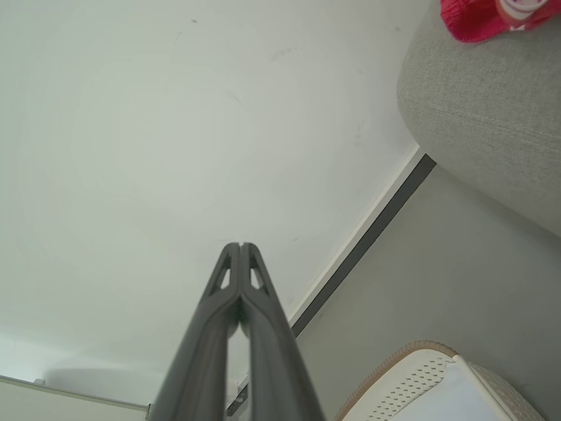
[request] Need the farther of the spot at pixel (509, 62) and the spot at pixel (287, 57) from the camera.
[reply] The spot at pixel (287, 57)
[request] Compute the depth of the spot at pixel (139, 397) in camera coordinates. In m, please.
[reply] 0.981 metres
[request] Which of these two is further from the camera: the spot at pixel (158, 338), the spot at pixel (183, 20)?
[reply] The spot at pixel (158, 338)
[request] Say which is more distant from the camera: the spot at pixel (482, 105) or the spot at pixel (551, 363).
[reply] The spot at pixel (551, 363)
